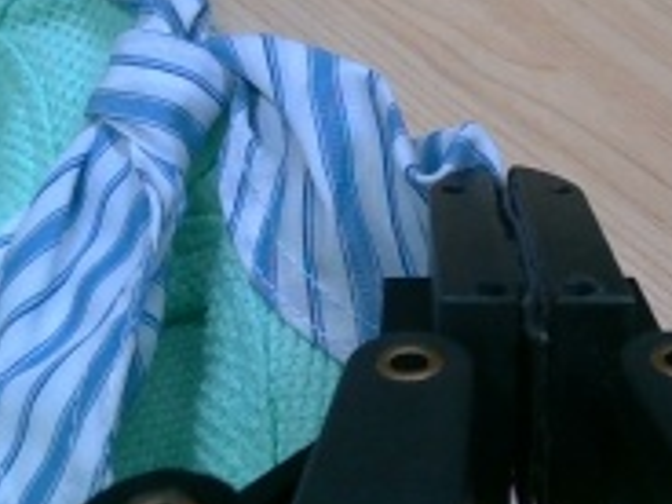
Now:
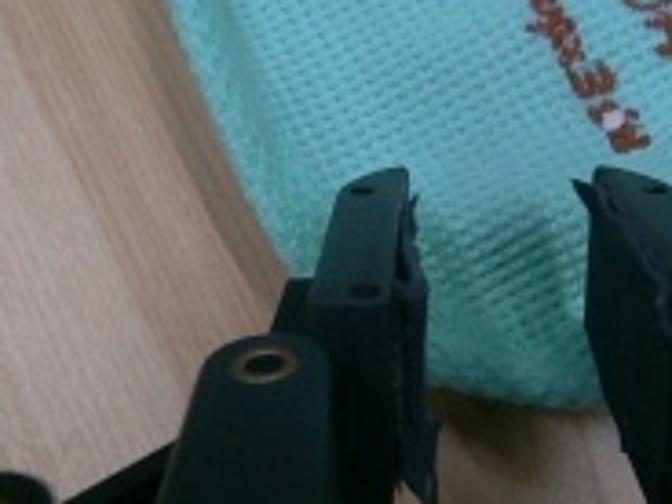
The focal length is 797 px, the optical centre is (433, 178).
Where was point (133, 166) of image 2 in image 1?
out of view
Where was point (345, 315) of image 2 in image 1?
on the gripper
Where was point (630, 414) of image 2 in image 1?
on the gripper
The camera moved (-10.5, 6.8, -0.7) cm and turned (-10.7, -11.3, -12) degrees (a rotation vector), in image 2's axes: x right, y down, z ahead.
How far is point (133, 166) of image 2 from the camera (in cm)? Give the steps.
In image 1: out of view, so can't triangulate
Depth by eye ≈ 12.0 cm
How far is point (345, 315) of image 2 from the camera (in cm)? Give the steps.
In image 1: it moves with the camera, so can't triangulate
Depth by eye ≈ 6.7 cm
